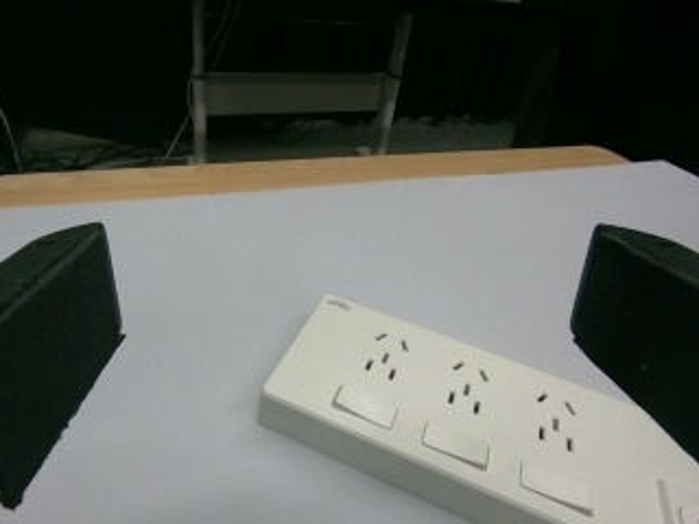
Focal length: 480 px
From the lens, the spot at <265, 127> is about 252 centimetres away.
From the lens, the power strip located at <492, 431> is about 23 centimetres away.
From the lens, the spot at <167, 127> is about 192 centimetres away.
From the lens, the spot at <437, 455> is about 22 centimetres away.
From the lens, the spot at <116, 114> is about 180 centimetres away.
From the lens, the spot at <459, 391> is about 25 centimetres away.
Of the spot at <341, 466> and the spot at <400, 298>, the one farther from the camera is the spot at <400, 298>.
